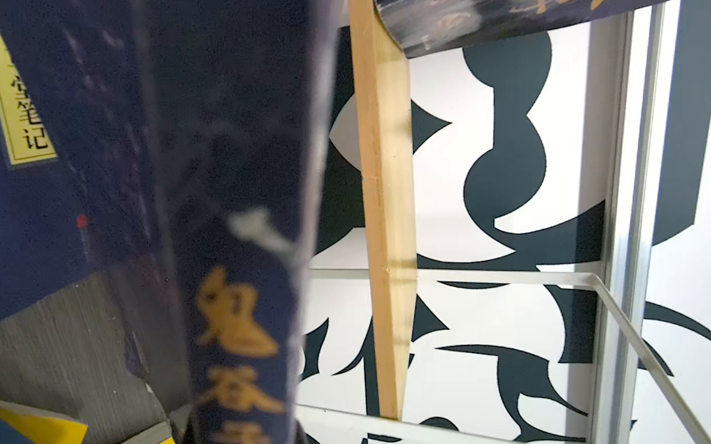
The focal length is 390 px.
What's the range from the camera to pixel 484,69?
45.6 centimetres.
Find the real distance, not the image one, between pixel 508,317 and pixel 392,217.
35.4 centimetres.
Nearer to camera: pixel 121,402, or pixel 703,304?
Pixel 121,402.
Compute the norm of the vector from pixel 484,69 to pixel 638,85.
12.5 centimetres.
Of pixel 392,217 and pixel 638,85, which sits deeper in the scene?
Pixel 638,85.
Pixel 596,131 is how far from the camera?
46.0 centimetres.
What depth would a depth sensor at the camera report for pixel 508,317?
54.3 centimetres.
